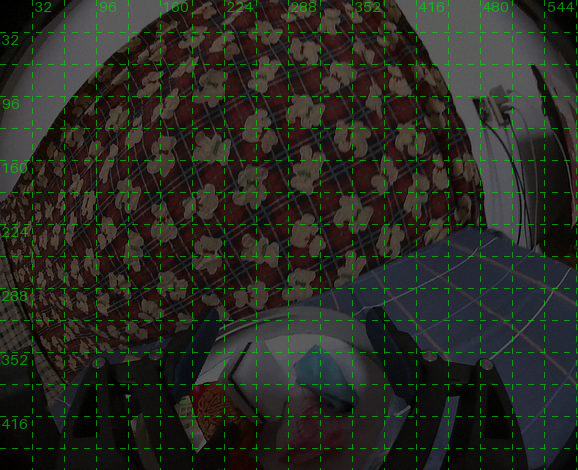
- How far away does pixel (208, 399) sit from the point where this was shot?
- 159 mm
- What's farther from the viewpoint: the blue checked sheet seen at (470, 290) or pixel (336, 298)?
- Pixel (336, 298)
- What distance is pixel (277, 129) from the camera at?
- 356 mm
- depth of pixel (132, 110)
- 324 mm
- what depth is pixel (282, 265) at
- 427 mm
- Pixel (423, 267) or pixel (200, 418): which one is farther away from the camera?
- Pixel (423, 267)
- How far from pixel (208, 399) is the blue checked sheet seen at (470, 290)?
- 353 mm
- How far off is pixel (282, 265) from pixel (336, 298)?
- 119 mm
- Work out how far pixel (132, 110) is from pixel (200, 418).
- 561 mm
